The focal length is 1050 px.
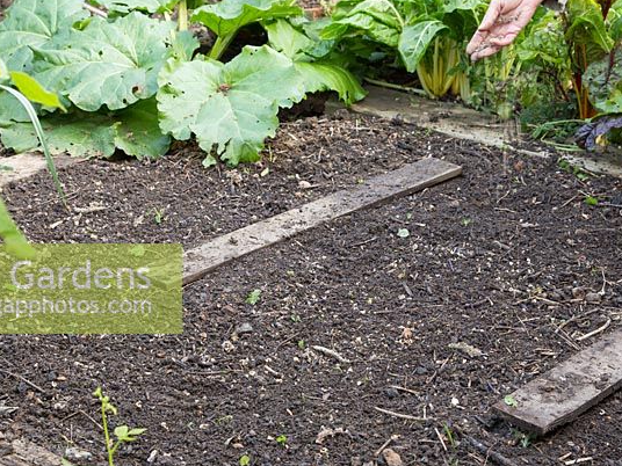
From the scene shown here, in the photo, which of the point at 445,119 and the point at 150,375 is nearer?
the point at 150,375

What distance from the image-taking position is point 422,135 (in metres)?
3.85

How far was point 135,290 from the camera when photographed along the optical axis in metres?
2.77

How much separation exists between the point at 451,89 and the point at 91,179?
1.60 metres

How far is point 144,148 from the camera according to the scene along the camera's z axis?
143 inches

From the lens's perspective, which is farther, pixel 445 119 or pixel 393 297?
pixel 445 119

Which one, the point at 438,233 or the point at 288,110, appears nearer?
the point at 438,233

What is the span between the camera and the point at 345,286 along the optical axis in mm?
2811

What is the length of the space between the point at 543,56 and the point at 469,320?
57.7 inches

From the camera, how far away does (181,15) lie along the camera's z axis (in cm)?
416

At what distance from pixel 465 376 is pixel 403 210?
93 centimetres

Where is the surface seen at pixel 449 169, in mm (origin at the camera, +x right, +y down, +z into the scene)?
(462, -211, 3494)

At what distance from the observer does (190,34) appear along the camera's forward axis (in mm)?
3915

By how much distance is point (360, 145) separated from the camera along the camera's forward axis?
3743mm

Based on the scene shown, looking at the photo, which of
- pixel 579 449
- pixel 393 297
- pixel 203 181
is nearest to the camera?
pixel 579 449

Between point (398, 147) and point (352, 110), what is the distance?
438mm

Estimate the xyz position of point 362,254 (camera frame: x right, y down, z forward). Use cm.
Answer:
(15, 6, 298)

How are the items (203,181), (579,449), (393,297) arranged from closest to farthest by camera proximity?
(579,449) → (393,297) → (203,181)

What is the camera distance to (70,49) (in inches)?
147

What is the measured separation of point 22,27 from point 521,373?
95.6 inches

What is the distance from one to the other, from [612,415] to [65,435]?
1.16m

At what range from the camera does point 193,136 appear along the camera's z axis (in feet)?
12.3

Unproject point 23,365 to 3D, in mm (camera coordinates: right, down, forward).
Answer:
(-660, 306, 2471)
